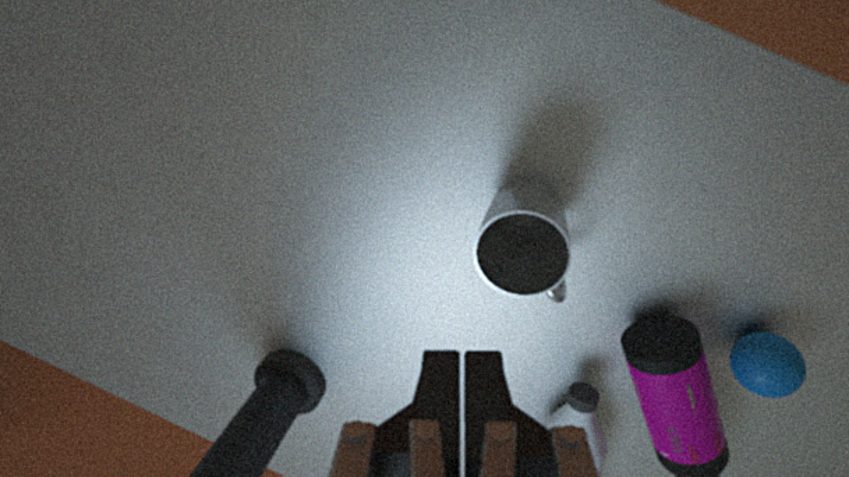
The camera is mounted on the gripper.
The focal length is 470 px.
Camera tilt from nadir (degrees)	29
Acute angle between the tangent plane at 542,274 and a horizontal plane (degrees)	89
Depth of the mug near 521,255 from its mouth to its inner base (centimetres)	8.8
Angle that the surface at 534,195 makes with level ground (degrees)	88
